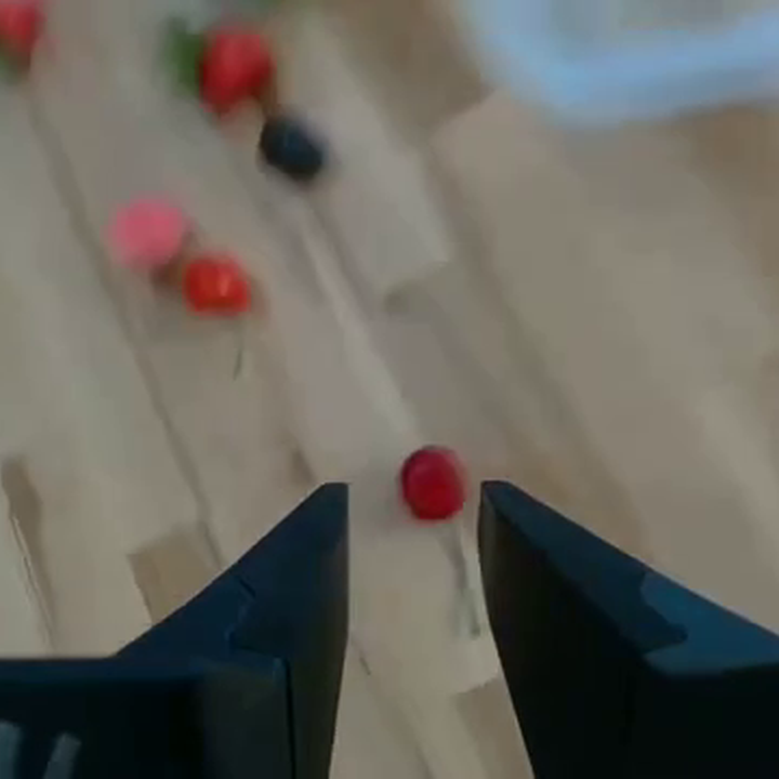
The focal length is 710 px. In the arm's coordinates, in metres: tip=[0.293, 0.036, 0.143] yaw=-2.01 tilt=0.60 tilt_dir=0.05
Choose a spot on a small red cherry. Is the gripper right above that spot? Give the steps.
Small red cherry: pixel (431, 481)
Going straight down, the gripper lands at: (511, 512)
Error right in the picture ≈ -0.026 m
Error up in the picture ≈ 0.010 m
Picture right, in the arm's axes = (cos(yaw), sin(yaw)) = (cos(-2.01), sin(-2.01)) = (-0.425, -0.905)
Picture up, in the arm's axes = (-sin(yaw), cos(yaw)) = (0.905, -0.425)
Move = error right · picture right + error up · picture up = -0.026 · (-0.425, -0.905) + 0.010 · (0.905, -0.425) = (0.020, 0.019) m
Goal = tip + move = (0.293, 0.036) + (0.020, 0.019) = (0.313, 0.055) m
Length of the move = √(0.020² + 0.019²) = 0.028 m
Lined up (within 0.02 m)? 0.028 ≥ 0.02, so no
